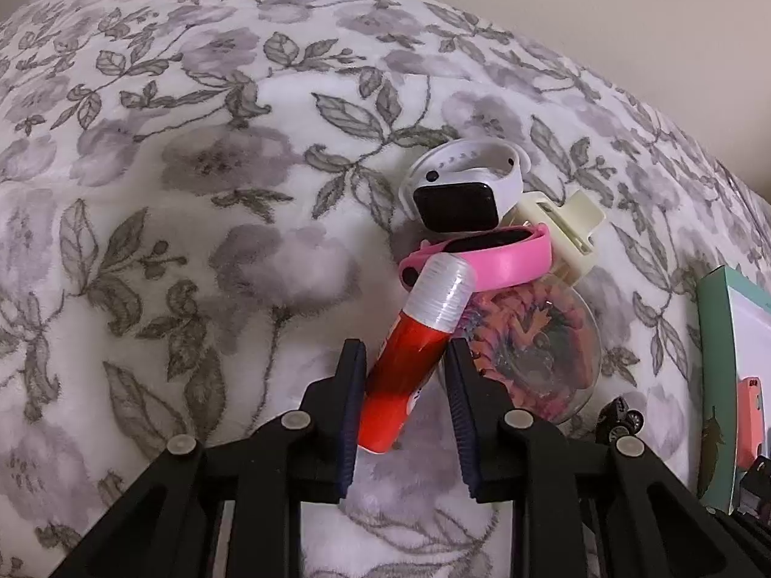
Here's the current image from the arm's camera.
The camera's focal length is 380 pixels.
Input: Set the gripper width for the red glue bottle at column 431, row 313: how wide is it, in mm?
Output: 17
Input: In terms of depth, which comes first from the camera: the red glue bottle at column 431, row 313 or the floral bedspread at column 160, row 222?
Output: red glue bottle
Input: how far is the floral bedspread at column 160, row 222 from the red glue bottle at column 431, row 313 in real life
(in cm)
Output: 13.5
